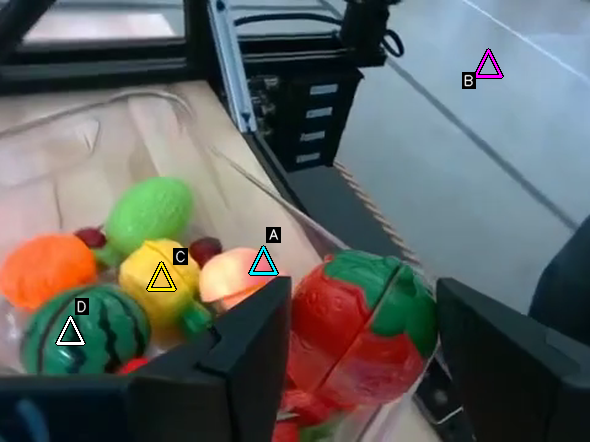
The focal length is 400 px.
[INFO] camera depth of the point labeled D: 21.0 centimeters.
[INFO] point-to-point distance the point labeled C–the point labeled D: 6.0 centimeters.
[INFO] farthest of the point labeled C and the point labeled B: The point labeled B.
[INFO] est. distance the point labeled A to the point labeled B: 325.4 centimeters.
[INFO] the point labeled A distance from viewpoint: 26.8 centimeters.
